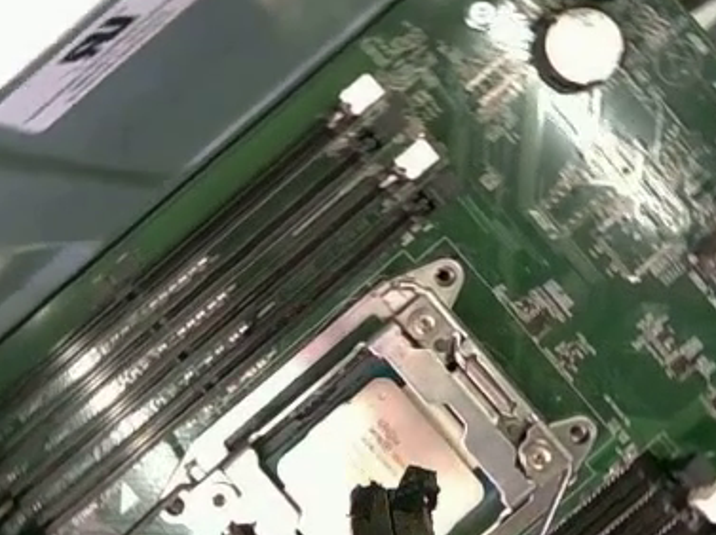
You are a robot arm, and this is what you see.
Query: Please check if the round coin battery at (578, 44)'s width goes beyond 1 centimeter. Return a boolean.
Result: True
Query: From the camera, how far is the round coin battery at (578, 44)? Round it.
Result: From where the picture was taken, the round coin battery at (578, 44) is about 20 centimeters away.
